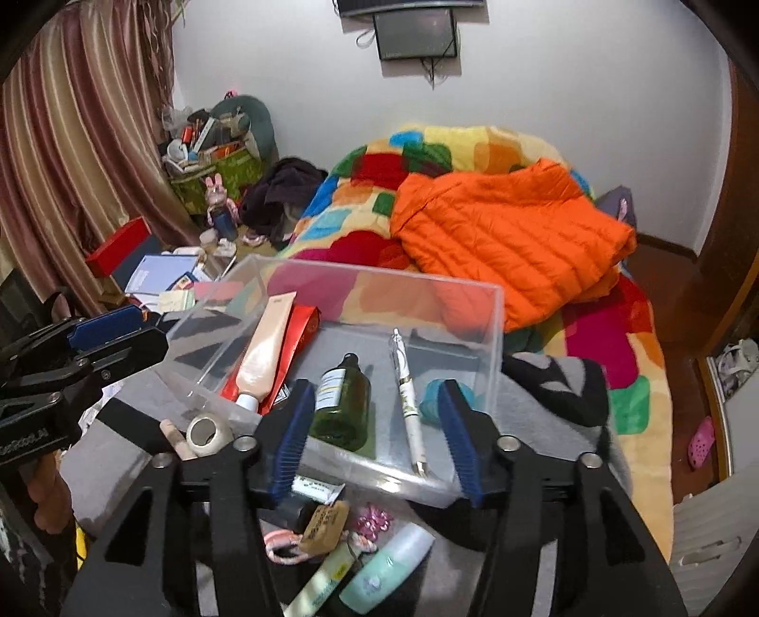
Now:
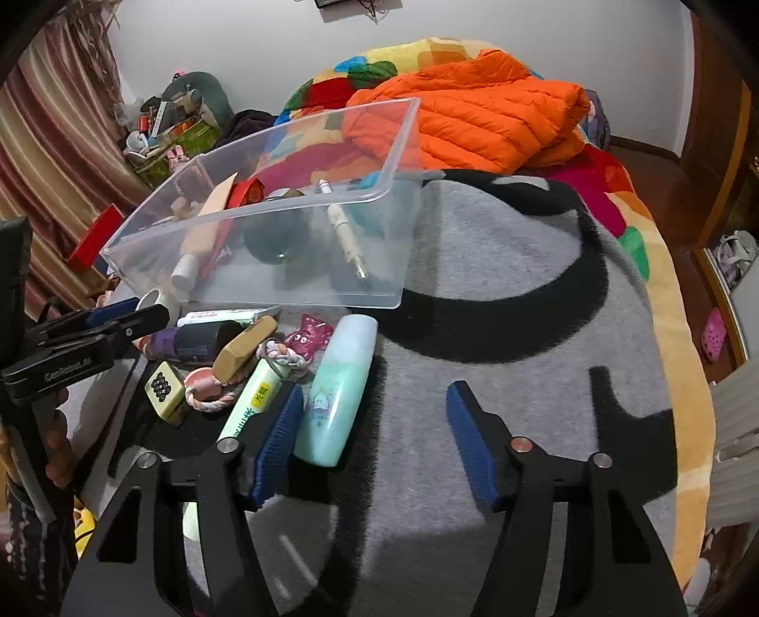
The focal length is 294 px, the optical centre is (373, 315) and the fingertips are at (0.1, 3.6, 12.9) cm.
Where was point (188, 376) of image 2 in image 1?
[268, 535]
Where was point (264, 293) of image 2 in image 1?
[330, 467]
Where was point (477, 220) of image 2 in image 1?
[519, 430]
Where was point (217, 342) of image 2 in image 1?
[299, 519]
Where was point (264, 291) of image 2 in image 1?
[330, 465]
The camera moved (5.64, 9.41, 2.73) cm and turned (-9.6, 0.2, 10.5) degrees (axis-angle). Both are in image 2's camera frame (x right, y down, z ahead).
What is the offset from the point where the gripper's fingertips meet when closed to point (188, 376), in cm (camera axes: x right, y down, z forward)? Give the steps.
Match in image 1: (268, 535)
Lens distortion: too large to triangulate
Depth: about 13.4 cm
Right of the camera: about -10.0 cm
Down from the camera: about 3.3 cm
Offset = (right, down, depth) - fingertips = (-10.0, 3.3, 13.4) - (0.1, 3.6, 12.9) = (-10.1, -0.3, 0.5) cm
Between the fingers? no
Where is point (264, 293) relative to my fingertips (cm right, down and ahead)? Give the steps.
Match in image 1: (330, 467)
Lens distortion: too large to triangulate
Depth: about 16.9 cm
Right of the camera: about -6.6 cm
Down from the camera: about -1.3 cm
Offset = (right, down, depth) - fingertips = (-6.6, -1.3, 16.9) - (0.1, 3.6, 12.9) = (-6.7, -4.9, 4.0) cm
Between the fingers? no
